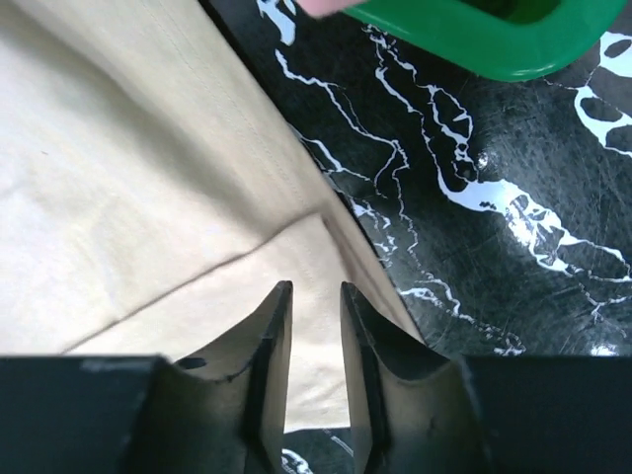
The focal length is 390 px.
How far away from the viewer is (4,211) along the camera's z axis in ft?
0.83

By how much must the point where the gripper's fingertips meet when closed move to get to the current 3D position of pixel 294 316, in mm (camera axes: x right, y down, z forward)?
(-12, 22, 64)

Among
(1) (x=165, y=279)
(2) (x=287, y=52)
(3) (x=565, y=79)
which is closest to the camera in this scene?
(3) (x=565, y=79)

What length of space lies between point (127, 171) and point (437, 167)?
0.16 meters

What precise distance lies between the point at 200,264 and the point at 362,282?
0.09 meters

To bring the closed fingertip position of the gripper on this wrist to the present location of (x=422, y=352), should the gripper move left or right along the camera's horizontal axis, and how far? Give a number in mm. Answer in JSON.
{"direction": "right", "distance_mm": 24}

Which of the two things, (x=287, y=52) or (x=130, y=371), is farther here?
(x=287, y=52)

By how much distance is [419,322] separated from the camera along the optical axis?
197 millimetres

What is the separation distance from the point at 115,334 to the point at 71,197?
98 mm

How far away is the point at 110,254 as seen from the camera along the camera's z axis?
0.789 feet

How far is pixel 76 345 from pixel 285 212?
21.5cm

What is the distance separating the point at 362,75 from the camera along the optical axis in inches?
6.18

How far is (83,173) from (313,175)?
140 millimetres

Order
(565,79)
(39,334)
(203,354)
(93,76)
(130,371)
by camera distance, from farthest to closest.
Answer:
(39,334) > (93,76) > (565,79) > (203,354) > (130,371)

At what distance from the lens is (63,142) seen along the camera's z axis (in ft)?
0.71

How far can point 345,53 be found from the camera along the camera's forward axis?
0.510 ft

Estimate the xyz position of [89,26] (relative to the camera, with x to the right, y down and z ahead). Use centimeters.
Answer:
(-11.0, -10.3, 18.3)

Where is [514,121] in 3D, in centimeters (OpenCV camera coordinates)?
(7.5, -4.6, 14.8)

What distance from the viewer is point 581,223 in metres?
0.15

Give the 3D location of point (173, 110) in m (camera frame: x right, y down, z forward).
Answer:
(-0.072, -0.064, 0.187)

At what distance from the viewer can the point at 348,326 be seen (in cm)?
12.1

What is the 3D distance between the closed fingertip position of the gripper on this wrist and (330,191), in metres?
0.05

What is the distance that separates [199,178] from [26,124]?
11.4 centimetres

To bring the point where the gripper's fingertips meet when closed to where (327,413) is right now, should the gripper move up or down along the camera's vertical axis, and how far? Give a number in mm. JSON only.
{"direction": "down", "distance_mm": 88}

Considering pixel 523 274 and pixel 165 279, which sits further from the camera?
pixel 165 279

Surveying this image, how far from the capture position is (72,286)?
26.3cm

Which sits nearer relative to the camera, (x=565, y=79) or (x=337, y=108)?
(x=565, y=79)
